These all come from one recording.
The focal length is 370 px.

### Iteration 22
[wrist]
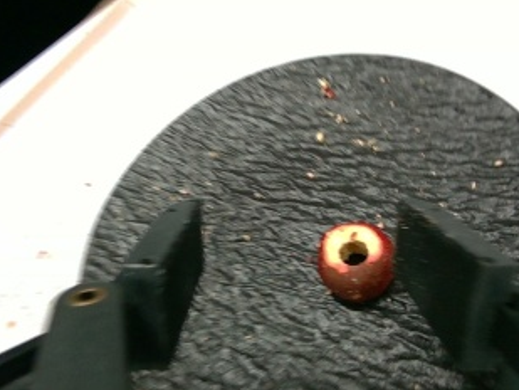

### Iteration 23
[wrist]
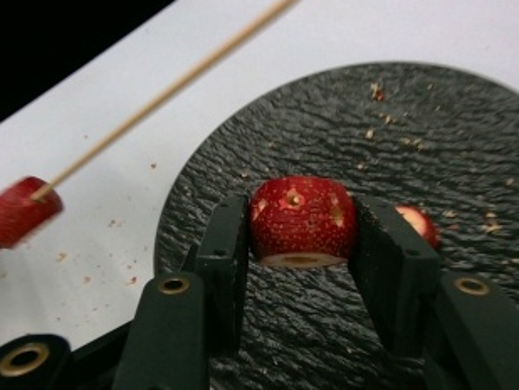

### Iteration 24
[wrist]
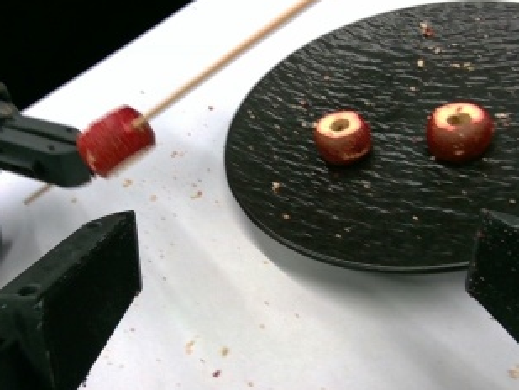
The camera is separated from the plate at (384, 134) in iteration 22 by 17.6 cm.
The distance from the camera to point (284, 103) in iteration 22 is 20.9 cm.
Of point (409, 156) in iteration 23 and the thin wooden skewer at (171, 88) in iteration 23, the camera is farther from the thin wooden skewer at (171, 88) in iteration 23.
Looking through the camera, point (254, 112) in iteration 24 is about 24.7 cm away.
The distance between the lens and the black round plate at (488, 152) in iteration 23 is 17.5 cm.
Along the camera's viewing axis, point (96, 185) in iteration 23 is 29.7 cm out.
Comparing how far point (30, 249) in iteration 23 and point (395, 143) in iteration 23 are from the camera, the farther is point (30, 249) in iteration 23.
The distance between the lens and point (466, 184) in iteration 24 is 16.3 cm.
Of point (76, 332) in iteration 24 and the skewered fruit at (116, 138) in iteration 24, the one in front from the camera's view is point (76, 332) in iteration 24.
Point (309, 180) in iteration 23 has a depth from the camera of 9.1 cm.
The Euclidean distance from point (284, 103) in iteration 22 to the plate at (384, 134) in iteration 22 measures 6.2 cm.
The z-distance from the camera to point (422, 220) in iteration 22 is 8.3 cm.
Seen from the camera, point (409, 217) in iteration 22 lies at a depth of 8.8 cm.
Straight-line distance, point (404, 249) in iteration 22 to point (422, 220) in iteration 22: 1.0 cm.
